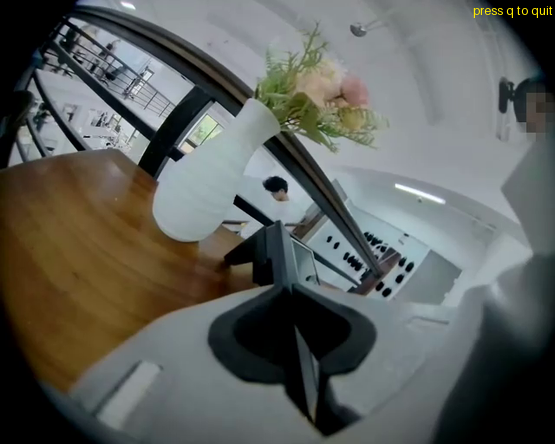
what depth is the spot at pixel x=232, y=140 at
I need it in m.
0.139 m
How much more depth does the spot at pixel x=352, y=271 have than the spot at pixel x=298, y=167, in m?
2.887 m
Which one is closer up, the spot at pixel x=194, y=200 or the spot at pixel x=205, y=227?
The spot at pixel x=194, y=200
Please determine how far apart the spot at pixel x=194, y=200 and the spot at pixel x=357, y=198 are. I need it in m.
4.626 m
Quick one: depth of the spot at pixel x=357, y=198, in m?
3.926 m
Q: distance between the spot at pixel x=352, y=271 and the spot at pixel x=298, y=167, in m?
3.804 m
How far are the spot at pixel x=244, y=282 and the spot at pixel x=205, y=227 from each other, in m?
0.111 m
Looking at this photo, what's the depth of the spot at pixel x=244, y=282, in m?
0.205 m
